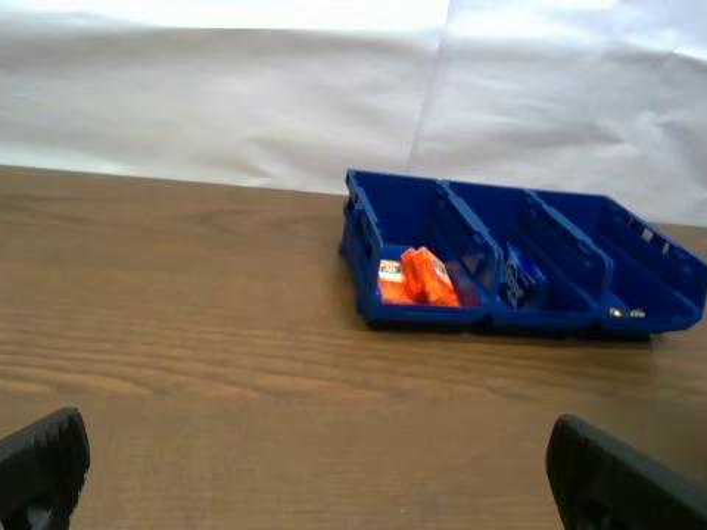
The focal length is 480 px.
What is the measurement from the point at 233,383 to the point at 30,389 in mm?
128

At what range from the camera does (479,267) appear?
0.399 meters

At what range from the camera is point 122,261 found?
0.417m

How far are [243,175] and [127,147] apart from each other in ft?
0.467

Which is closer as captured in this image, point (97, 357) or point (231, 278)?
point (97, 357)

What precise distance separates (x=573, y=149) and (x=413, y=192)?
28.0cm

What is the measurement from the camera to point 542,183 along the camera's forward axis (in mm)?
666

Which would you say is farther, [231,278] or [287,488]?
[231,278]

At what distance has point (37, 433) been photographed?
80mm

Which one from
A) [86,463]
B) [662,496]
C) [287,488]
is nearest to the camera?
[662,496]

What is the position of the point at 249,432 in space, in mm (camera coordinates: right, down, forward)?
(-65, 104, 291)

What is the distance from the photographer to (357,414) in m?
0.320

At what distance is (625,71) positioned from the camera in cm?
60.4

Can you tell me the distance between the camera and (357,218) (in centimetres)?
43.3

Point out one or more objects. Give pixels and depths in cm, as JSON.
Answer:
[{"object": "blue tray", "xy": [354, 234], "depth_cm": 44.7}, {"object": "white backdrop", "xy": [142, 89], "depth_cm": 51.9}]

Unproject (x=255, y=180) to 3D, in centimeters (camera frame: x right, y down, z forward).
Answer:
(-12.4, -10.7, 59.4)

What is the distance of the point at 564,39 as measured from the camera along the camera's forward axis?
0.568m

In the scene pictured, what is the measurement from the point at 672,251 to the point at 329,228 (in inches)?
12.89
